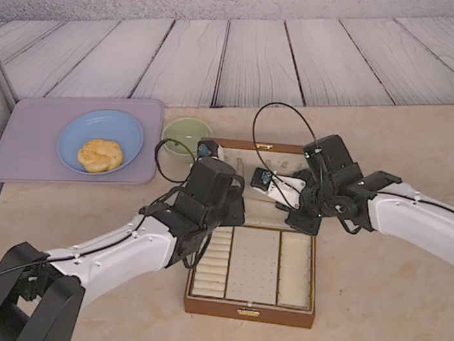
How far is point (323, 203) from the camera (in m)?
0.770
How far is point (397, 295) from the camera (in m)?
0.923
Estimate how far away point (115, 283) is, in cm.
56.3
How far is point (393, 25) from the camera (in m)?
1.089
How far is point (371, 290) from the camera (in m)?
0.930
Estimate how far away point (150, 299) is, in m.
0.922
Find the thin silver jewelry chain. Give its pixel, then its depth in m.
(121, 312), 0.903 m
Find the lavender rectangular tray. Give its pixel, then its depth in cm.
(39, 123), 120.5 cm
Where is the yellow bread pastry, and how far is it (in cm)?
(98, 155), 109.6 cm
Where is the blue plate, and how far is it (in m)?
(96, 123), 1.190 m
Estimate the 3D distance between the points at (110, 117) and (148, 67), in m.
0.152
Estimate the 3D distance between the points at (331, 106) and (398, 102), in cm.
17.5
